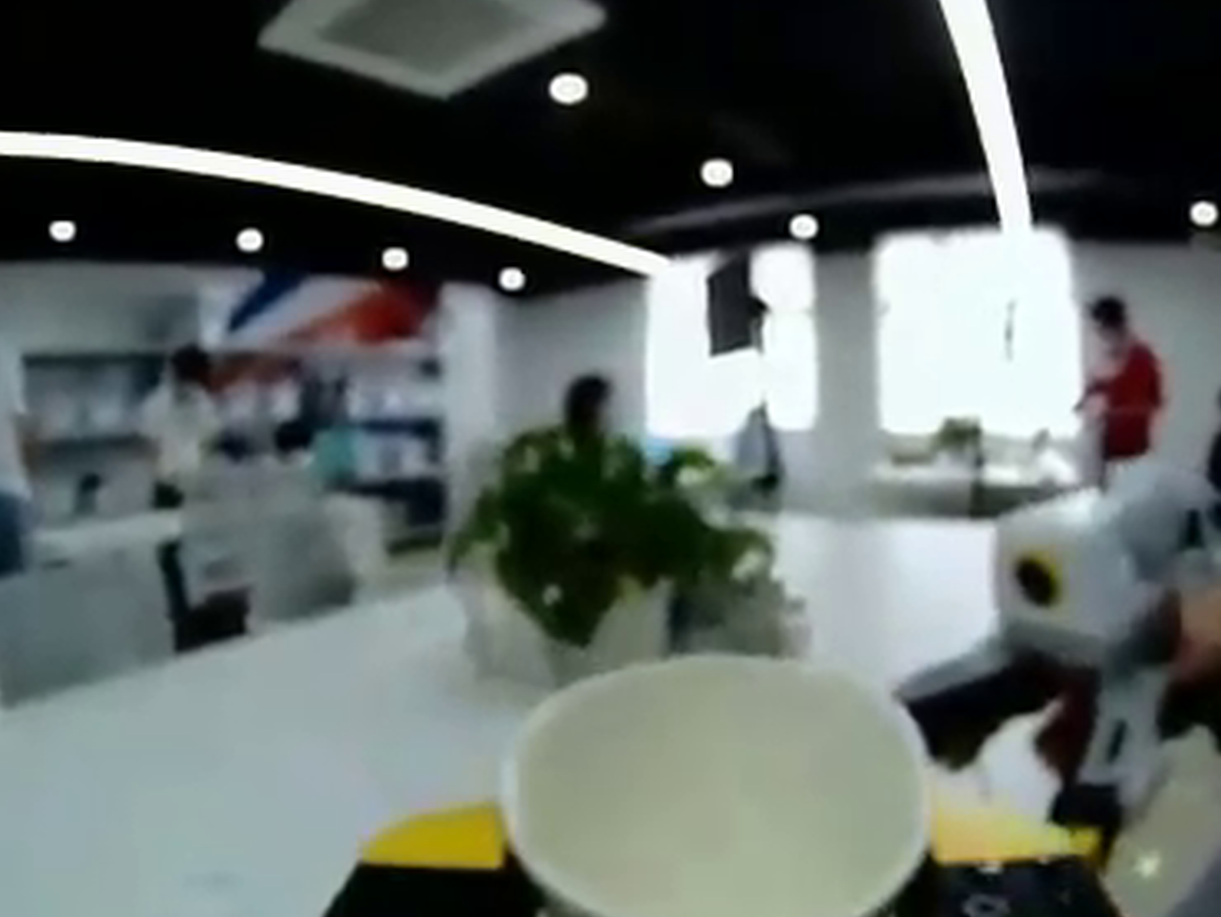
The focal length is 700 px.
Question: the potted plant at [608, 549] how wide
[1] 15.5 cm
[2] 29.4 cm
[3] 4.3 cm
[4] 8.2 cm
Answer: 2

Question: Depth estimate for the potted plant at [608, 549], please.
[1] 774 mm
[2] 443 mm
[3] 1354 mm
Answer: 1

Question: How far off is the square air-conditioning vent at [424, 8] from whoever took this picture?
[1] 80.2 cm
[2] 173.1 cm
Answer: 2

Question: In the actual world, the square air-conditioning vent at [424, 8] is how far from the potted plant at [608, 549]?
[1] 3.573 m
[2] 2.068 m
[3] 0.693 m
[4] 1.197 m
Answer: 2

